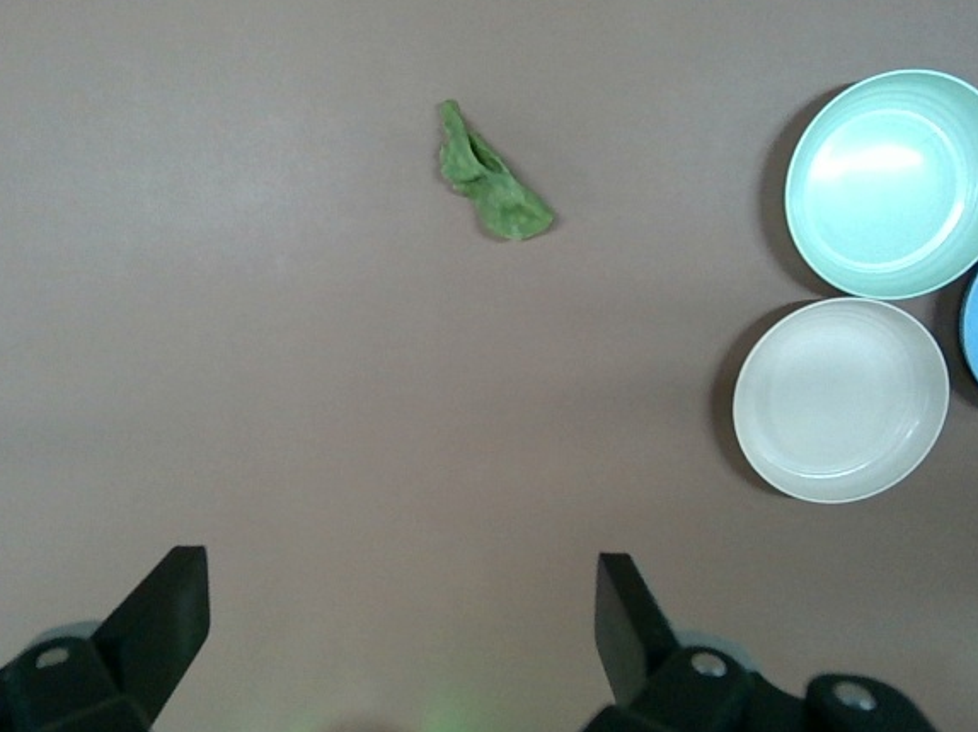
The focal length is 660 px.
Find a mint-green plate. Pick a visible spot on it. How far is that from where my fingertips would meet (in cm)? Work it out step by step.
Where the fingertips would meet: pixel (403, 585), depth ≈ 16.4 cm
Mint-green plate: pixel (885, 193), depth ≈ 59.6 cm
Ahead = object depth - fingertip depth = 59.6 - 16.4 = 43.2 cm
Right of the fingertips ≈ 41.1 cm
Down from the fingertips ≈ -19.2 cm
Distance = sqrt(ahead^2 + right^2 + down^2) = sqrt(43.2^2 + 41.1^2 + (-19.2)^2) = 62.6 cm
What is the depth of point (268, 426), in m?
0.65
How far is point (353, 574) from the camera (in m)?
0.67
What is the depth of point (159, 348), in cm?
63.9
